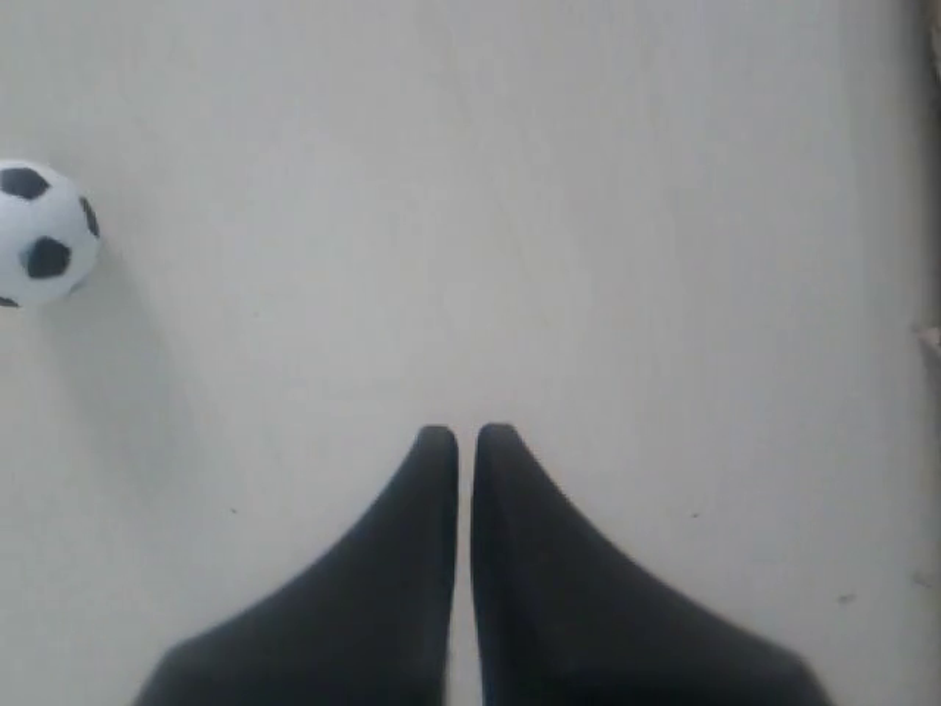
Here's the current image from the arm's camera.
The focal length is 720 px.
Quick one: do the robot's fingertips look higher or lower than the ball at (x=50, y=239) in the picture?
The robot's fingertips are lower in the picture.

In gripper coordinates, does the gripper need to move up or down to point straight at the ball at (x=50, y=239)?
Move the gripper up.

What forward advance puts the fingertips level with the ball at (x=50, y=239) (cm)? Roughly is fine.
Something like 6 centimetres.

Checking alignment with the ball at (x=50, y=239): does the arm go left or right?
My answer: left.

